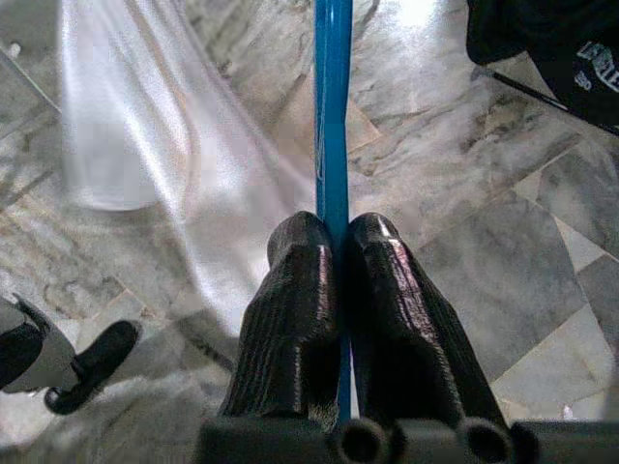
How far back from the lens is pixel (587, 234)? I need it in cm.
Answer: 88.0cm
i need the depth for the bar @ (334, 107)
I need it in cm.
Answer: 8.6cm
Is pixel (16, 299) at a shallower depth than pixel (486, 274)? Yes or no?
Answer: Yes
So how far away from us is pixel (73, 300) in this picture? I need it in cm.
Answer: 77.4cm
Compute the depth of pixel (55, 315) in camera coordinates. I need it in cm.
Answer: 76.2cm
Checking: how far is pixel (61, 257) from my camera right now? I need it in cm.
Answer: 80.9cm
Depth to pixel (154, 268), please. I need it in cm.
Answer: 80.4cm
